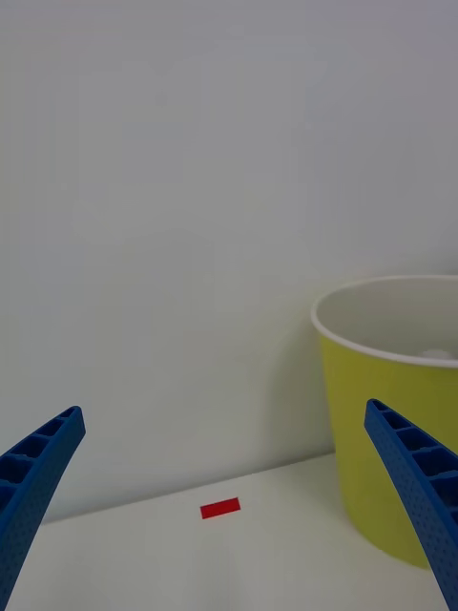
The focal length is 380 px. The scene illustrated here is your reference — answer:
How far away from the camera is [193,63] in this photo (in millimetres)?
340

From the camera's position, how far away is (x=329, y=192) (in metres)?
0.401

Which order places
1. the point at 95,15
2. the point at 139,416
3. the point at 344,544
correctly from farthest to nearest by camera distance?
1. the point at 139,416
2. the point at 344,544
3. the point at 95,15

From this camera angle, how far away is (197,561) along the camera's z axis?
1.262 ft

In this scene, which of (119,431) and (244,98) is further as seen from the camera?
(119,431)

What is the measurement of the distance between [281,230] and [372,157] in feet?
0.405

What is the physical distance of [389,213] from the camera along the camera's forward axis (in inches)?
16.58

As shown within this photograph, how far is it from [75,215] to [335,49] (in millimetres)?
299

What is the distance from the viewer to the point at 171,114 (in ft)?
1.148

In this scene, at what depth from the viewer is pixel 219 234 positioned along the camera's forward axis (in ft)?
1.294

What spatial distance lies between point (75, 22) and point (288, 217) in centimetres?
25.7

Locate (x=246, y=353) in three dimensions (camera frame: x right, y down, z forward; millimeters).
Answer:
(22, 54, 443)

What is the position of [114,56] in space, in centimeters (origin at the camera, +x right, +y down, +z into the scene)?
(-9.9, -22.1, 32.8)

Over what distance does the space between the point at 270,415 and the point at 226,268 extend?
20.0 centimetres

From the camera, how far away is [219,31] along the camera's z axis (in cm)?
33.7

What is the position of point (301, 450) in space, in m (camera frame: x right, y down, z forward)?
(0.099, 0.192, 0.503)

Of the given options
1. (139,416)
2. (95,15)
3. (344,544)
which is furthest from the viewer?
(139,416)

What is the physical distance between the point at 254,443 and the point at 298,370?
0.371ft

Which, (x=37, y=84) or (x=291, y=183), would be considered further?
(x=291, y=183)

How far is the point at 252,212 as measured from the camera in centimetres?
39.3

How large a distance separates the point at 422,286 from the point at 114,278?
33.8cm

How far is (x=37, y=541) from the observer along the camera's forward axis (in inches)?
16.98

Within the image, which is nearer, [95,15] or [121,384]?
[95,15]
